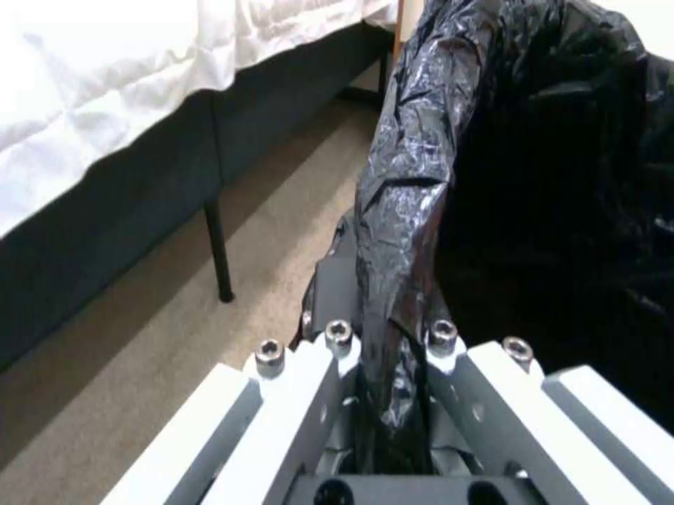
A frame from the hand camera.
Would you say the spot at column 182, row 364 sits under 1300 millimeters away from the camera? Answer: yes
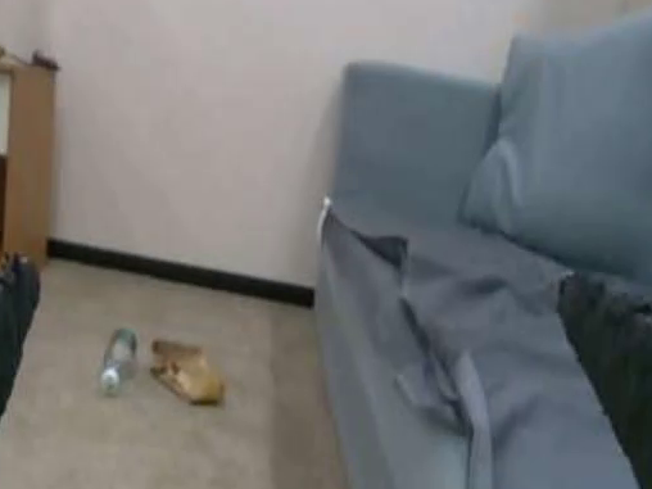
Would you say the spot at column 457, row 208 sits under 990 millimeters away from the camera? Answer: no
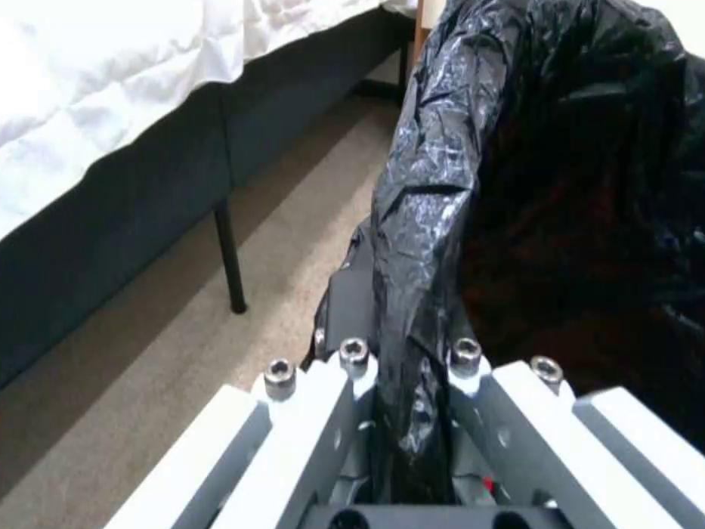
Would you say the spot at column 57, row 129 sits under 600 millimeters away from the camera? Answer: yes
